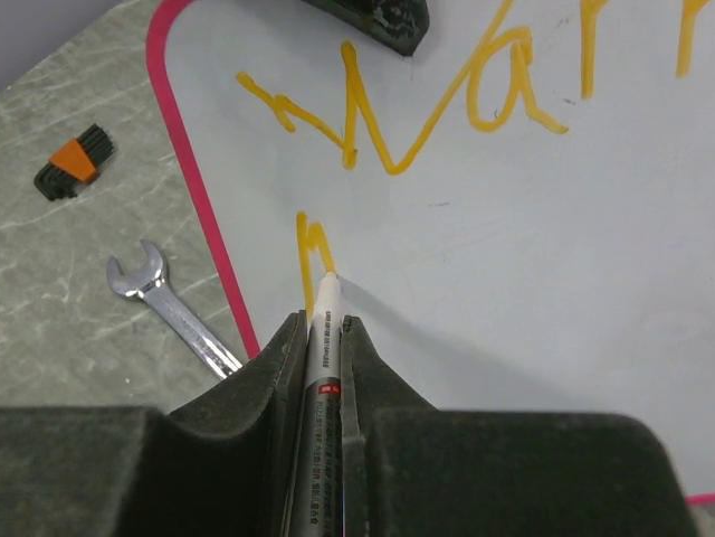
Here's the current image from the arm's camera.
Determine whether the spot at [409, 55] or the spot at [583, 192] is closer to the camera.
Comparing the spot at [409, 55] with the spot at [583, 192], the nearer to the camera is the spot at [409, 55].
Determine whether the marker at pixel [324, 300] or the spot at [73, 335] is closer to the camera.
Comparing the marker at pixel [324, 300] with the spot at [73, 335], the nearer to the camera is the marker at pixel [324, 300].
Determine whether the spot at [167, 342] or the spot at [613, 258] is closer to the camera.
Comparing the spot at [167, 342] with the spot at [613, 258], the nearer to the camera is the spot at [613, 258].
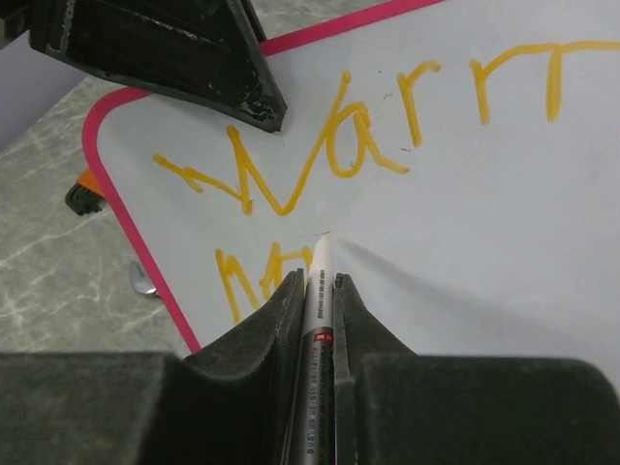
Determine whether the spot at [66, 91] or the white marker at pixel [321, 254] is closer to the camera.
Comparing the spot at [66, 91] with the white marker at pixel [321, 254], the nearer to the camera is the white marker at pixel [321, 254].
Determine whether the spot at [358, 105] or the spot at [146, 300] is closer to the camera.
Comparing the spot at [358, 105] with the spot at [146, 300], the nearer to the camera is the spot at [358, 105].
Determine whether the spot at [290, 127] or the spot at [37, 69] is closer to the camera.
Comparing the spot at [290, 127] with the spot at [37, 69], the nearer to the camera is the spot at [290, 127].
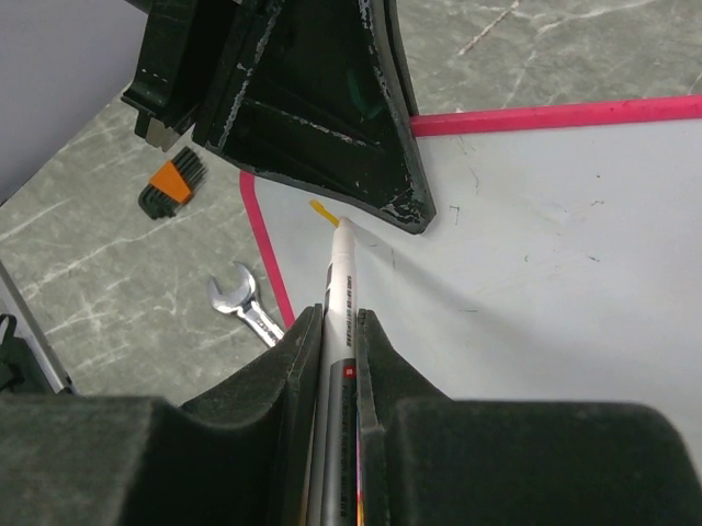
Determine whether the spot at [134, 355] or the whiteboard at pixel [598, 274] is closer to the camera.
Comparing the spot at [134, 355] with the whiteboard at pixel [598, 274], the nearer to the camera is the whiteboard at pixel [598, 274].
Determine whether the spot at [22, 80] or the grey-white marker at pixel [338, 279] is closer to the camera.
Comparing the spot at [22, 80] with the grey-white marker at pixel [338, 279], the nearer to the camera is the grey-white marker at pixel [338, 279].
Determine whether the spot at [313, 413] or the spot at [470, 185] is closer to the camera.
Comparing the spot at [313, 413] with the spot at [470, 185], the nearer to the camera is the spot at [313, 413].
